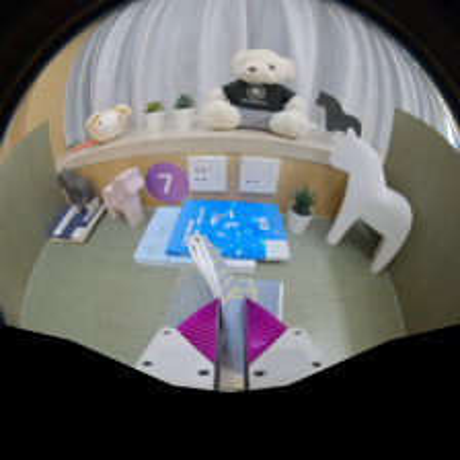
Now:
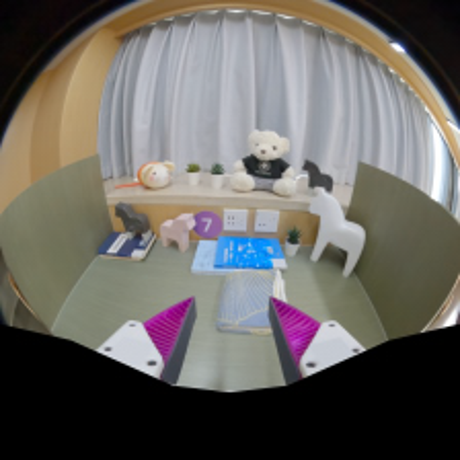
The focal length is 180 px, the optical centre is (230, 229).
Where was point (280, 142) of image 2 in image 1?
[280, 62]
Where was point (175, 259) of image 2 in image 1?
[122, 239]
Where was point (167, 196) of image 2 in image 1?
[110, 147]
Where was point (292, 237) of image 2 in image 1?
[301, 204]
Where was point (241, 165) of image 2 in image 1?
[219, 93]
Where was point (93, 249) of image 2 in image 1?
[44, 231]
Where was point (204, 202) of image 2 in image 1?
[158, 149]
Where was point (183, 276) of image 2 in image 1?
[125, 267]
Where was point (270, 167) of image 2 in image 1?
[264, 94]
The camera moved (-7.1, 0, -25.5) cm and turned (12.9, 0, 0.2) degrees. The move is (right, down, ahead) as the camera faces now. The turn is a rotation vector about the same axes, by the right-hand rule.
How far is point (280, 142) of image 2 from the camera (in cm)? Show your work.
Same point in image 1: (280, 62)
Lens distortion: too large to triangulate
Depth by eye: about 59.8 cm
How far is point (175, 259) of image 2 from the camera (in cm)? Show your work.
Same point in image 1: (122, 239)
Lens distortion: too large to triangulate
Depth by eye: about 62.1 cm
